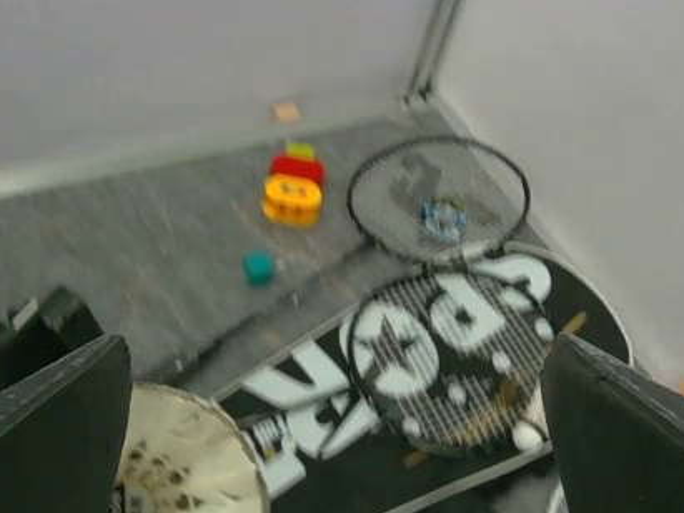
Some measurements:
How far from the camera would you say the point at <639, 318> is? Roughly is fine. Approximately 81 cm.
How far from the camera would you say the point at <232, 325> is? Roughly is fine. Approximately 71 cm.
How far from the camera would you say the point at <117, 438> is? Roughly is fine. Approximately 14 cm.
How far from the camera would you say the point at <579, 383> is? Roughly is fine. Approximately 13 cm.
